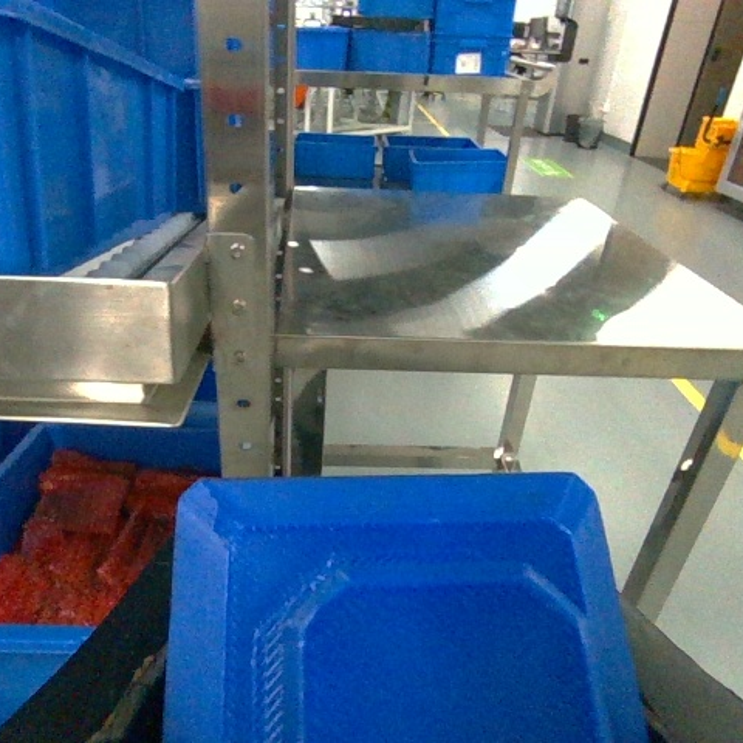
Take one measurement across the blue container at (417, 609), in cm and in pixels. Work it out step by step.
Actual span ≈ 4.6 cm
Edges: (172, 609), (619, 609)
Apparent span = 619 - 172 = 447 px
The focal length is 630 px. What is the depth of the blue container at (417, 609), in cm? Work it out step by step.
Depth = focal length · actual span / apparent span = 630 · 4.6 / 447 = 6.5 cm
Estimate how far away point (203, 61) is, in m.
0.44
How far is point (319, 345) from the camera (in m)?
0.64
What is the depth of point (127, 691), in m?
0.06
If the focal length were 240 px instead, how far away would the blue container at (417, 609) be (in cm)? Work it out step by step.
Depth = focal length · actual span / apparent span = 240 · 4.6 / 447 = 2.5 cm
